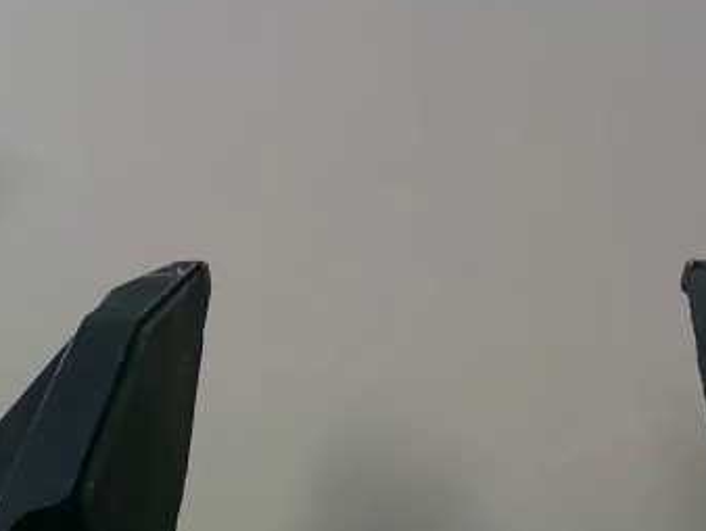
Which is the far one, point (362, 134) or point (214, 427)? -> point (362, 134)
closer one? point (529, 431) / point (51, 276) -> point (529, 431)
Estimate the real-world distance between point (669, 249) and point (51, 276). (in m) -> 0.156m
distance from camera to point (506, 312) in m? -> 0.195m
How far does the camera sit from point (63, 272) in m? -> 0.210m
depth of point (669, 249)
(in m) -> 0.205m
